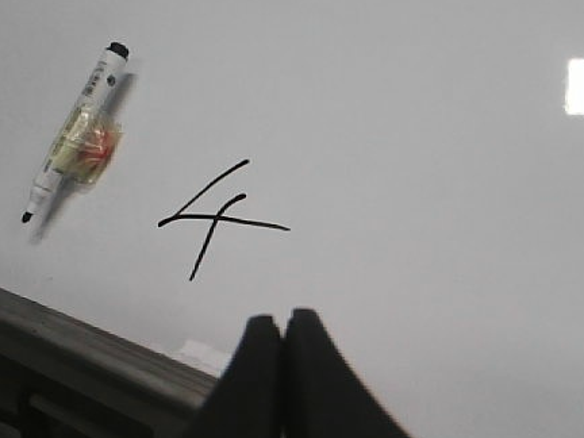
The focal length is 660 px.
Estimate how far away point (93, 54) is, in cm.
48.4
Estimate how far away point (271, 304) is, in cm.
34.6
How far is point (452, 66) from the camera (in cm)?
34.7
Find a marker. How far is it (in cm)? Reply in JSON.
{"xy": [112, 61], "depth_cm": 43.4}
